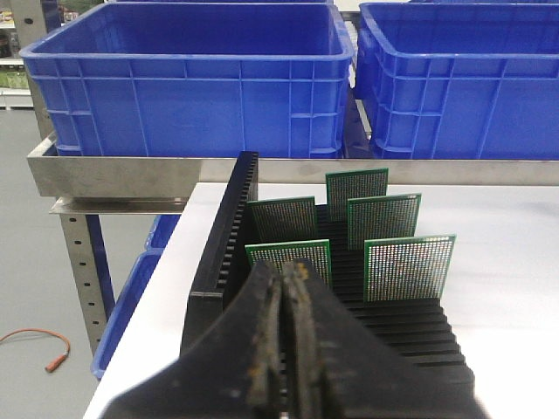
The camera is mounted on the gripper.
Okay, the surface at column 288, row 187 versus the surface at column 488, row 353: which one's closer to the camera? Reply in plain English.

That's the surface at column 488, row 353.

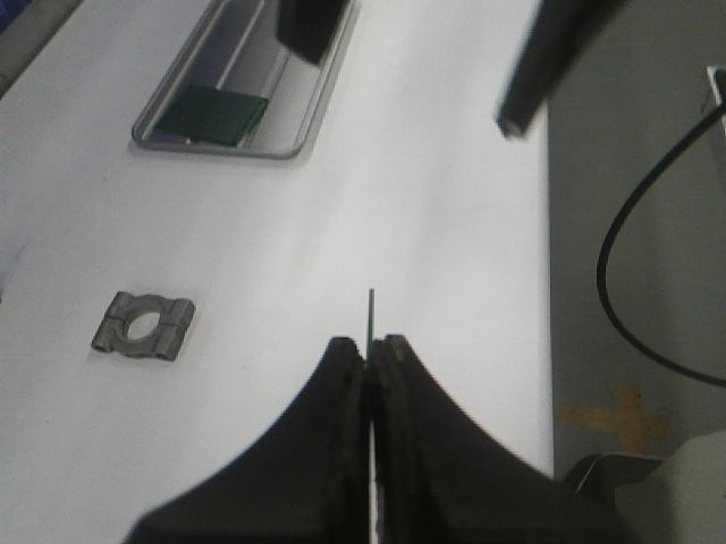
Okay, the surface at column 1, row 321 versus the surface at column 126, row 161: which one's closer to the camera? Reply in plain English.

That's the surface at column 1, row 321.

